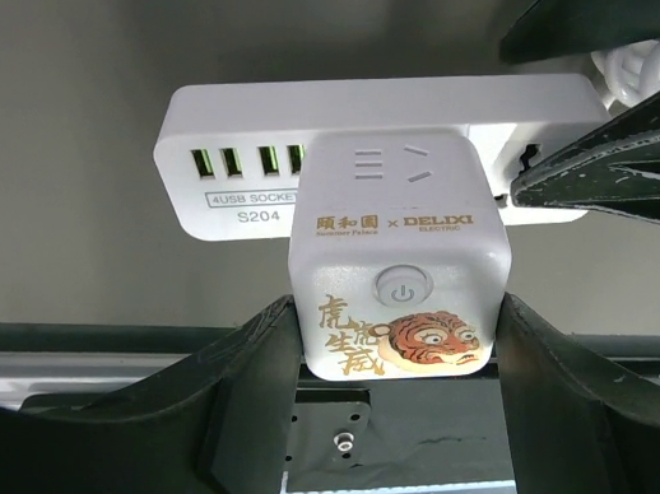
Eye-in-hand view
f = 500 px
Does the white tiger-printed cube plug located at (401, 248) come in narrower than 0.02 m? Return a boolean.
False
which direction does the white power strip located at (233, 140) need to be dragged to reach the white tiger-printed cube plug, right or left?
right
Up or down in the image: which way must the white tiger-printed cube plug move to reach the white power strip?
up
